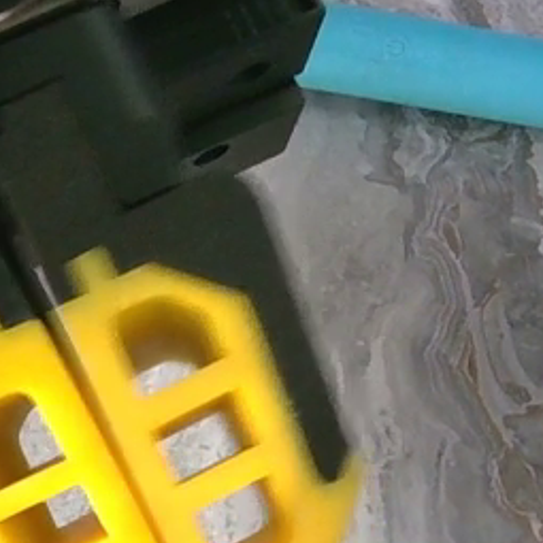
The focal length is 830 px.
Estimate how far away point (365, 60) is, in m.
0.319
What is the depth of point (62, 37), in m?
0.087
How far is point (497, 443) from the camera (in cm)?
28.1
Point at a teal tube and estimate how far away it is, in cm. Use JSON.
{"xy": [373, 54], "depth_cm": 31.8}
